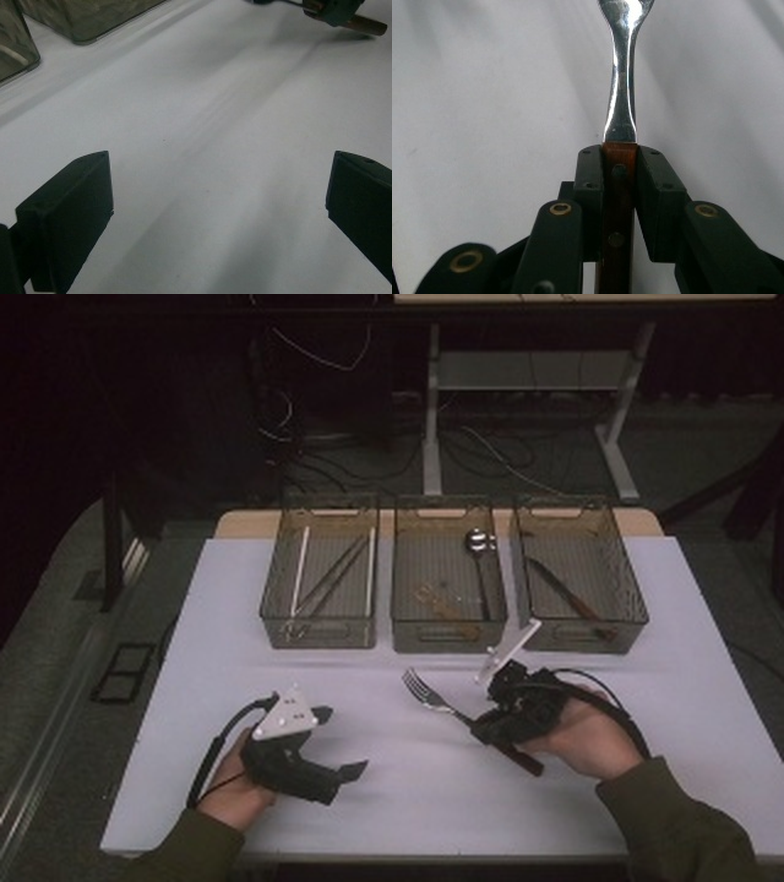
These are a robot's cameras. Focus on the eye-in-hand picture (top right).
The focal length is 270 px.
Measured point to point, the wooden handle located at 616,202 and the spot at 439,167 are 0.113 meters apart.
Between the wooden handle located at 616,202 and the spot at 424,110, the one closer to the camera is the wooden handle located at 616,202.
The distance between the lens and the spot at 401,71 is 0.165 meters.
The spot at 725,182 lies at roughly 0.129 meters from the camera.
